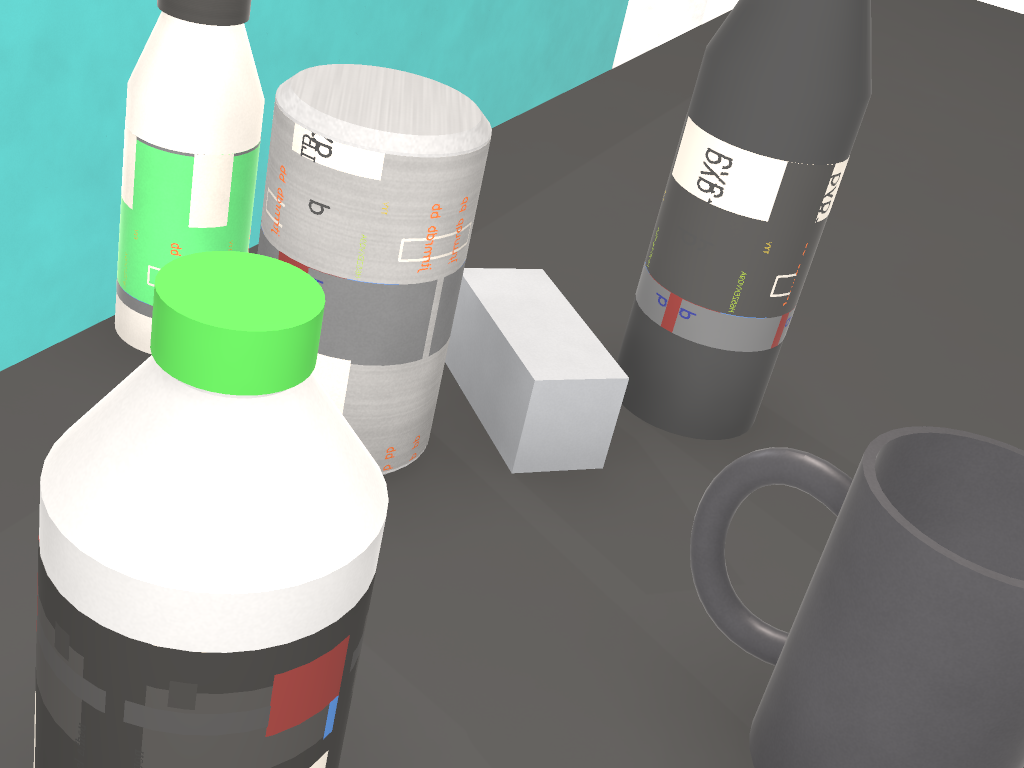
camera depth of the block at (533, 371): 43 centimetres
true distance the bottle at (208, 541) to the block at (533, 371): 22 centimetres
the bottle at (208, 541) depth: 22 centimetres
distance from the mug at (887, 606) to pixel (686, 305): 19 centimetres
